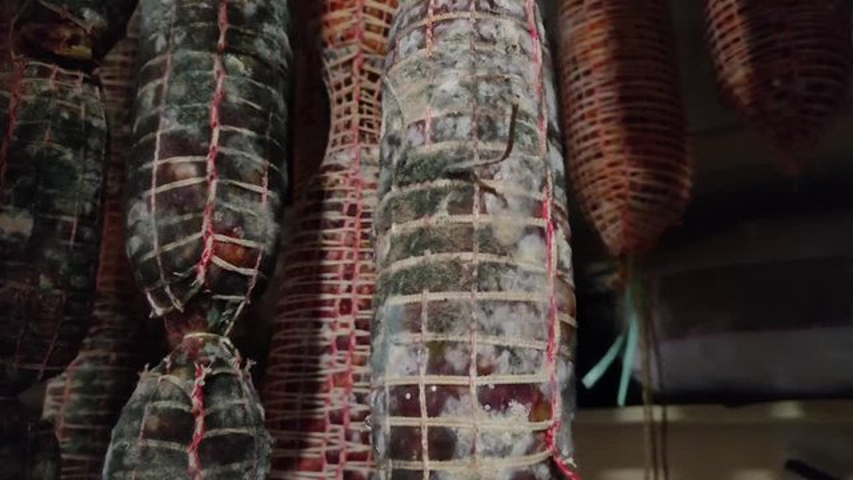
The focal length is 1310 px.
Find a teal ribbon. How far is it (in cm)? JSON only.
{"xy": [621, 343], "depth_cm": 99.6}
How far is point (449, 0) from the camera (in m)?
0.69
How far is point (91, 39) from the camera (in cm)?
79.4
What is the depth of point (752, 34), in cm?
89.5
